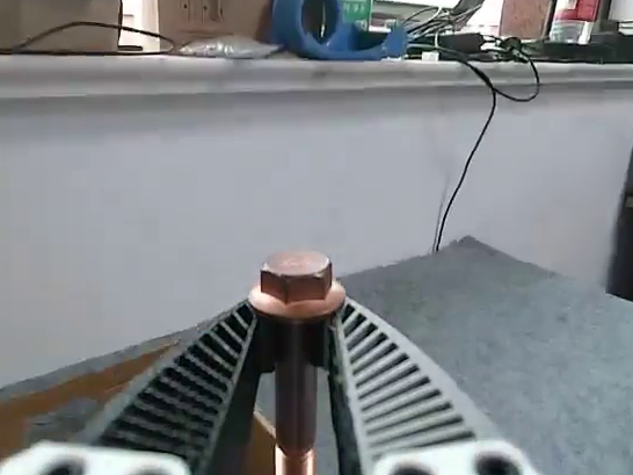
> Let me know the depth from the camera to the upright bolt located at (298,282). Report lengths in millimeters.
Close to 117 mm.
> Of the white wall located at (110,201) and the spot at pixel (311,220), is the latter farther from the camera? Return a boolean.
True
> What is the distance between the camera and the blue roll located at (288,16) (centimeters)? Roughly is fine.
Somewhere near 53 cm.
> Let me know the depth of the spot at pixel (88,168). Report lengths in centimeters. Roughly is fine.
Close to 43 cm.
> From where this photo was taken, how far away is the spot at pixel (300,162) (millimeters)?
570 mm.
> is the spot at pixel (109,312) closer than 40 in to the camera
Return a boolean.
True
